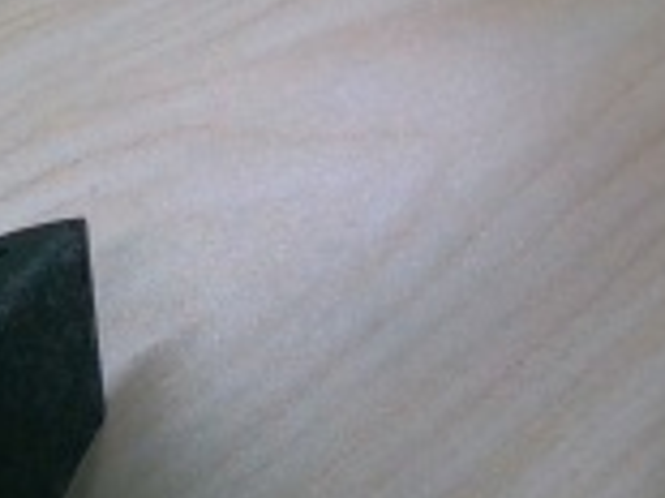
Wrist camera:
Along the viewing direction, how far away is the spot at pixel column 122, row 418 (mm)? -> 103 millimetres or so.
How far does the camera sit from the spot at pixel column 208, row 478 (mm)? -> About 99 millimetres from the camera.
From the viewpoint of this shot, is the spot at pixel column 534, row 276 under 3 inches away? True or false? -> false
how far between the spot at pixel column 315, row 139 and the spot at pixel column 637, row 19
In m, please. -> Straight line: 0.048 metres.
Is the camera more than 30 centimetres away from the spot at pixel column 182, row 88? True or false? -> false
